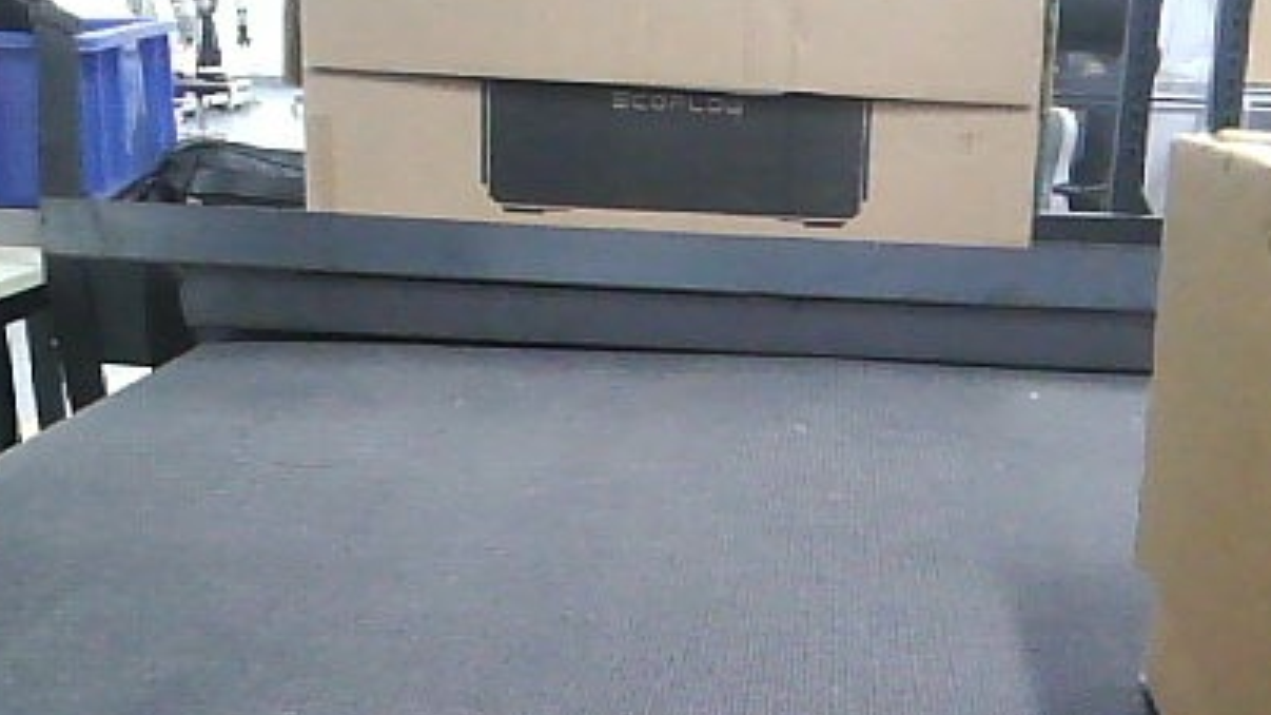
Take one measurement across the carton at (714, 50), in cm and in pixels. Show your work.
Real span ~ 47.4 cm
Edges: (300, 30), (1049, 67)
Apparent span = sqrt((1049 - 300)**2 + (67 - 30)**2) = 750 px
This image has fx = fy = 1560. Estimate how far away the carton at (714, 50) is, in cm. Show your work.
Depth = focal length * real span / apparent span = 1560 * 47.4 / 750 = 98.6 cm
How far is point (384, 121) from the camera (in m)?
1.005
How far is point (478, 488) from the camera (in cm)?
73.7
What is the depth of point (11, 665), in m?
0.532
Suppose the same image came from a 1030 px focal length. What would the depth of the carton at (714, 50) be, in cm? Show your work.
Depth = focal length * real span / apparent span = 1030 * 47.4 / 750 = 65.1 cm
